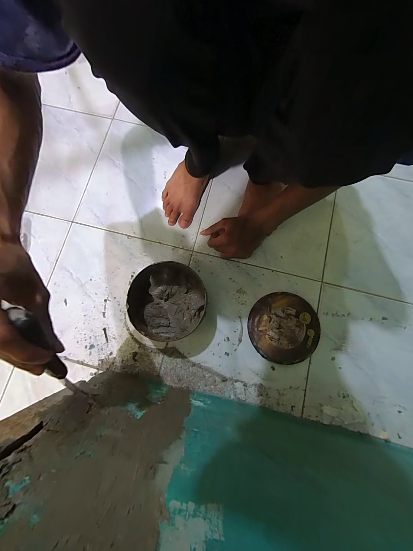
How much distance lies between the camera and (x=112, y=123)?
1.864 ft

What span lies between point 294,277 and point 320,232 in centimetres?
13.0

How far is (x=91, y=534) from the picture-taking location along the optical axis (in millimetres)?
141

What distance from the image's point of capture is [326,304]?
0.472m

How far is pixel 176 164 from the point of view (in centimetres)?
53.7

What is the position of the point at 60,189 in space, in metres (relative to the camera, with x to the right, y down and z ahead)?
(-0.363, -0.213, 0.534)

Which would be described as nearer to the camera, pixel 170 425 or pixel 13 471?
pixel 13 471

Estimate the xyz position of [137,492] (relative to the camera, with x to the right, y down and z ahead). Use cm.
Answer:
(-5.8, 18.2, 18.0)

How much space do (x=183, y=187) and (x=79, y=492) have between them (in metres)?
0.500

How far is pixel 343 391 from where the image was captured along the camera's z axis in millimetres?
437

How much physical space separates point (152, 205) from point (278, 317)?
0.395 metres

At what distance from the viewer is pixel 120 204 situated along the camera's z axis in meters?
0.533

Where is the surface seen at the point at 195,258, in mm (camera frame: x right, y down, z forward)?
(-27, -39, 502)

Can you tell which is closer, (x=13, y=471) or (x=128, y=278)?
(x=13, y=471)

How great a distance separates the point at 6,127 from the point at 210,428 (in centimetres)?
45.7

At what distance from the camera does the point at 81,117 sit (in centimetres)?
56.4

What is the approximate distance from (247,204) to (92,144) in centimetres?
43.4

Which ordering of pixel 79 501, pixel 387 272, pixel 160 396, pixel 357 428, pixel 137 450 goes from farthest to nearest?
1. pixel 387 272
2. pixel 357 428
3. pixel 160 396
4. pixel 137 450
5. pixel 79 501

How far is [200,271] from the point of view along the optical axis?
496mm

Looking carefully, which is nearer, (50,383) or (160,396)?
(160,396)

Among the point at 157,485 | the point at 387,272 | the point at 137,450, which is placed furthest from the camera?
the point at 387,272

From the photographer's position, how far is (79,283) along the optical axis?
19.42 inches

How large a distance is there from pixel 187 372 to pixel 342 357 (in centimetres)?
32.7
